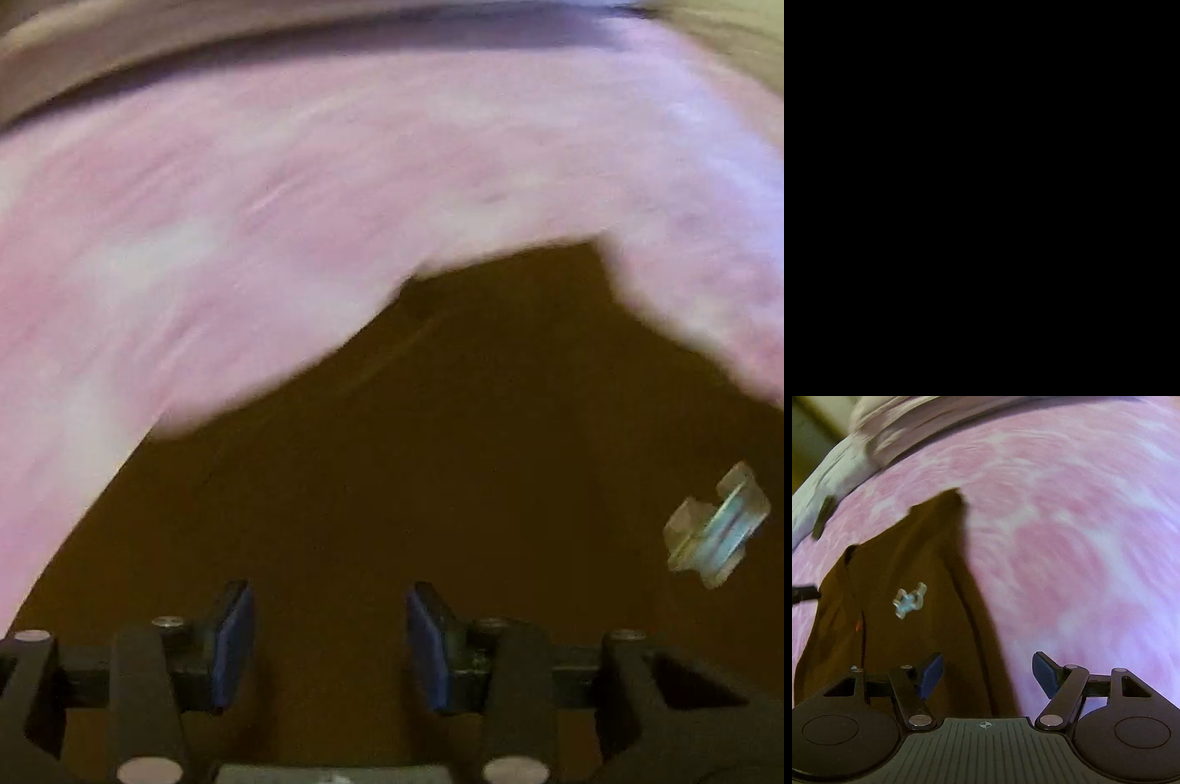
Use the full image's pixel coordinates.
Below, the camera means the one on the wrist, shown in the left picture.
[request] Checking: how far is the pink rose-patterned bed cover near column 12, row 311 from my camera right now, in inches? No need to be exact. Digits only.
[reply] 11
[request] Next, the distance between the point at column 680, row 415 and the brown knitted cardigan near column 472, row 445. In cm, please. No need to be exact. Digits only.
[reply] 12
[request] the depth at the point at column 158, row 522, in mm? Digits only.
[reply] 219
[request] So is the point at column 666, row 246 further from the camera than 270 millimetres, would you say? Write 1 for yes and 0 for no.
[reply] 1
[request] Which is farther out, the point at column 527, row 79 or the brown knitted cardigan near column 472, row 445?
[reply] point at column 527, row 79
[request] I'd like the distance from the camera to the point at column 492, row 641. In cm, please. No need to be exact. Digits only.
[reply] 10
